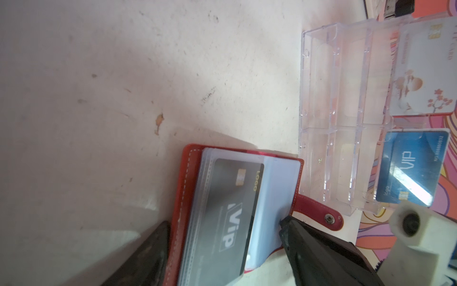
**Question:** How much space is there between your fingertips and the blue credit card located at (413, 168)?
a) 243mm b) 357mm c) 525mm
**Answer:** a)

**Question:** From the camera, how far is the dark grey VIP credit card located at (232, 210)?
a) 70mm b) 111mm c) 44mm d) 27mm
**Answer:** b)

